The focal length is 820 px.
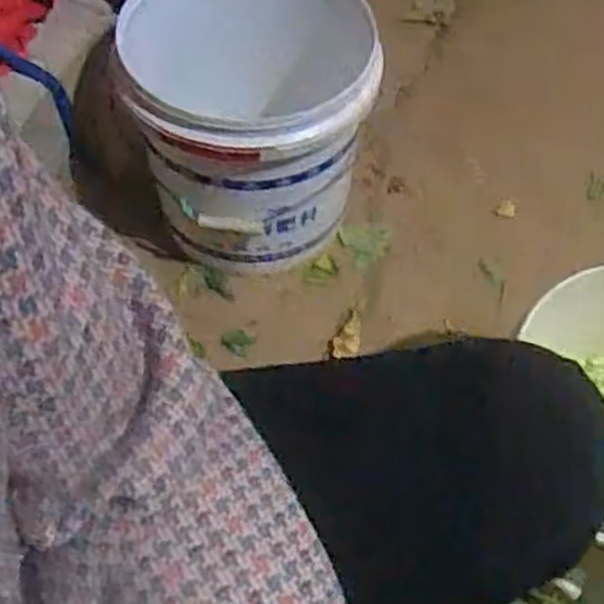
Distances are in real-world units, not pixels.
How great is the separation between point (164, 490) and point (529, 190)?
0.881 meters

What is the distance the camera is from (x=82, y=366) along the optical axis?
0.300 metres

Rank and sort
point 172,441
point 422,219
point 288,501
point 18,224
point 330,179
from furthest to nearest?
point 422,219
point 330,179
point 288,501
point 172,441
point 18,224

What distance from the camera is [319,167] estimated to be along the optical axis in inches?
31.66

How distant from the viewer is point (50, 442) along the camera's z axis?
0.303 meters

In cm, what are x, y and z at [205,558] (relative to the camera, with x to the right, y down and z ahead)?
(-4.1, 10.9, 35.4)

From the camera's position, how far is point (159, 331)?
367 millimetres

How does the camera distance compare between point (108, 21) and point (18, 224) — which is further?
point (108, 21)

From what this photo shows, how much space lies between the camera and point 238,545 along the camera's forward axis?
0.358m

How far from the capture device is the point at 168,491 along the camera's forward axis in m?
0.346

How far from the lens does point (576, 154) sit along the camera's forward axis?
3.637ft

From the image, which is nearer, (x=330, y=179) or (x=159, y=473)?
(x=159, y=473)

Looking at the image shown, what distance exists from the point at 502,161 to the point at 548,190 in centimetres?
7.5

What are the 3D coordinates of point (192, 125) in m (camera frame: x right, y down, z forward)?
(-0.097, -0.158, 0.741)

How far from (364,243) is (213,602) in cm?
63.9

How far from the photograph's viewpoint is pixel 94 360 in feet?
1.015

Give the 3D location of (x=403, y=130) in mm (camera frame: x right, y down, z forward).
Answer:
(140, -236, 1124)

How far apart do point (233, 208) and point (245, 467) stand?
18.55 inches

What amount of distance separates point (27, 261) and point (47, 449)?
0.079m

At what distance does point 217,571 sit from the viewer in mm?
353

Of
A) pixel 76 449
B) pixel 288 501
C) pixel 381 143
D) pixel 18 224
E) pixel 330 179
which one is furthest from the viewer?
pixel 381 143

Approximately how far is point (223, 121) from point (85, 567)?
0.467 metres

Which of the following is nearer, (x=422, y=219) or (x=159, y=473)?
(x=159, y=473)
